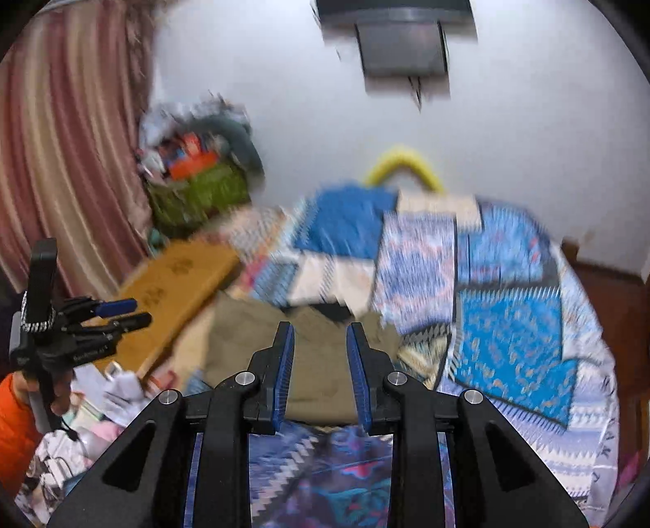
How far is the white wall at [510, 141] located from the blue patchwork printed cloth bedspread at [510, 338]?
114.1 cm.
How far is the spot at [245, 135] located from the spot at [358, 60]?
76.8 cm.
How far is the spot at [291, 464] located from the spot at [289, 235]?
50.2 cm.
How far is the spot at [272, 141] located from the spot at [342, 203]?
101.4 cm.
Given 30 cm, is the spot at [291, 464] nearer the camera than that?
Yes.
How far does the camera sit from the white wall at [510, 141]?
89.1 cm.
Of the spot at [245, 135] and the blue patchwork printed cloth bedspread at [510, 338], which has the smaller depth?
The blue patchwork printed cloth bedspread at [510, 338].
